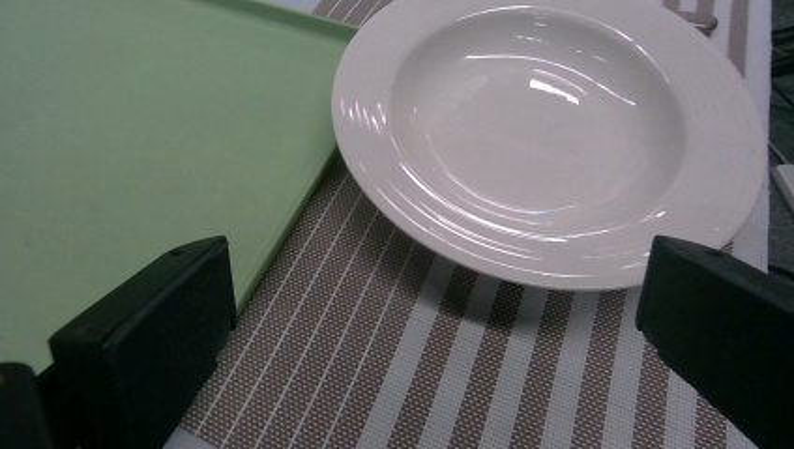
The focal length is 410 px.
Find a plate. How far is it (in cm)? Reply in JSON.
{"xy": [551, 139], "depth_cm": 22.9}
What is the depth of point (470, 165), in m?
0.22
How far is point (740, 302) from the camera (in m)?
0.07
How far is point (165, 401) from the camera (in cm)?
6.4
